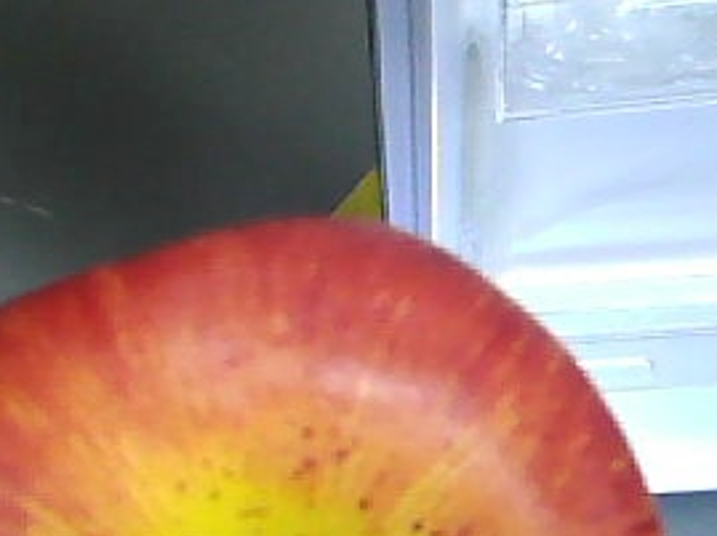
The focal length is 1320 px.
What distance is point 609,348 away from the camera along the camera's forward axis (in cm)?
80.4

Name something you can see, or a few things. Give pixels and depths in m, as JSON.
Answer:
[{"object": "apple", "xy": [254, 502], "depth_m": 0.095}]

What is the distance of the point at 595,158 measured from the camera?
2.361 ft

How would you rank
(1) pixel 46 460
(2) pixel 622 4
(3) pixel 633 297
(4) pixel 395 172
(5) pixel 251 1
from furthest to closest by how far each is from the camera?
(5) pixel 251 1
(3) pixel 633 297
(4) pixel 395 172
(2) pixel 622 4
(1) pixel 46 460

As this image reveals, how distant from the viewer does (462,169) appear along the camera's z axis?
696 mm

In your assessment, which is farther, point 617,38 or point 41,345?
point 617,38

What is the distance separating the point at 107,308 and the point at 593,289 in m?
0.725

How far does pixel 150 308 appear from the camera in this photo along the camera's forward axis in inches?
3.89

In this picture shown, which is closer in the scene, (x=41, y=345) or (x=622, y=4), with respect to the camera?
(x=41, y=345)

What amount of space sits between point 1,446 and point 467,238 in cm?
66.9

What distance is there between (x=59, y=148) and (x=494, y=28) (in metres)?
0.982

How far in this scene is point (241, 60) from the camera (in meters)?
1.506

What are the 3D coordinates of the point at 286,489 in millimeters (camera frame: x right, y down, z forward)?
(-5, 16, 96)

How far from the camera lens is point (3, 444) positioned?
0.303 feet

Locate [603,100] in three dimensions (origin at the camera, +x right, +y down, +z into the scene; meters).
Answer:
(0.102, -0.071, 0.564)

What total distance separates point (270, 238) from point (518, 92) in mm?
461

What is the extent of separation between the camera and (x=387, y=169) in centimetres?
72.9

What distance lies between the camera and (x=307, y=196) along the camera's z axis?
1384 mm
